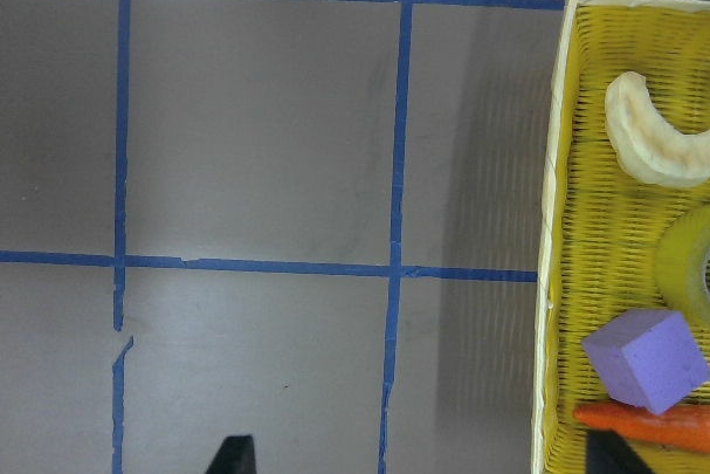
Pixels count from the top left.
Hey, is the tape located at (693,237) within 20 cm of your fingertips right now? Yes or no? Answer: No.
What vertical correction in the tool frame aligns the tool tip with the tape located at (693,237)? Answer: 3.9 cm up.
